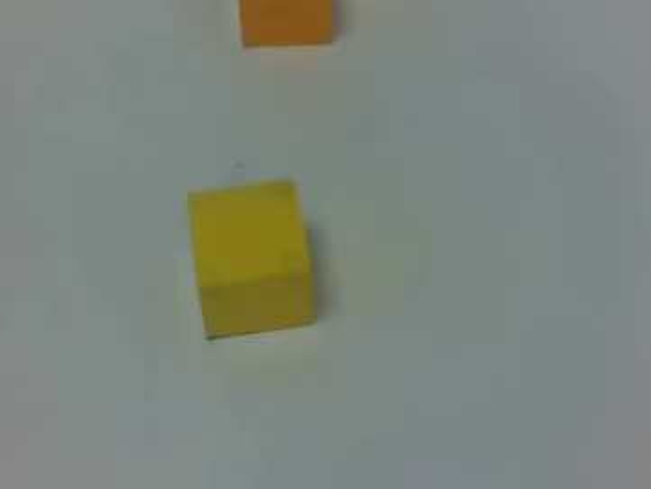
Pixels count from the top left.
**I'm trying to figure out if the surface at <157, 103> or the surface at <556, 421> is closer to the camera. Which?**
the surface at <556, 421>

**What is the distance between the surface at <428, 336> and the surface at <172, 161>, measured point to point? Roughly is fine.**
13 centimetres

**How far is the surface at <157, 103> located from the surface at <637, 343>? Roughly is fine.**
22 centimetres

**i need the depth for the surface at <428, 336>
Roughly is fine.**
41 centimetres

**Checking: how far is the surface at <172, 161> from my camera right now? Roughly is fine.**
46 centimetres

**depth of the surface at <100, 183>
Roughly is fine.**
45 centimetres

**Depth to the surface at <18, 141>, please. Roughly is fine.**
46 centimetres

